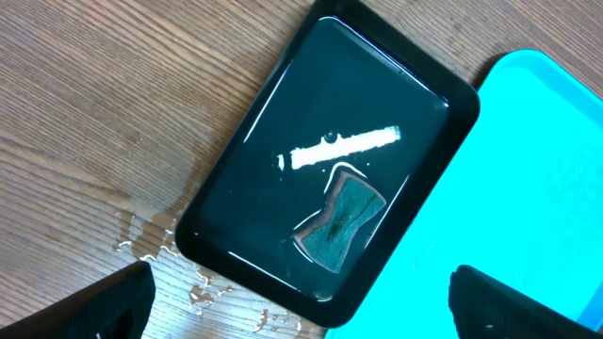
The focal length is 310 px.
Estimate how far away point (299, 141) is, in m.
0.306
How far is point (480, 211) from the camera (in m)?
0.344
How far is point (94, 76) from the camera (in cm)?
27.5
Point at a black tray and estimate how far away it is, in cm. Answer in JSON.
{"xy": [356, 123], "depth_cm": 31.2}
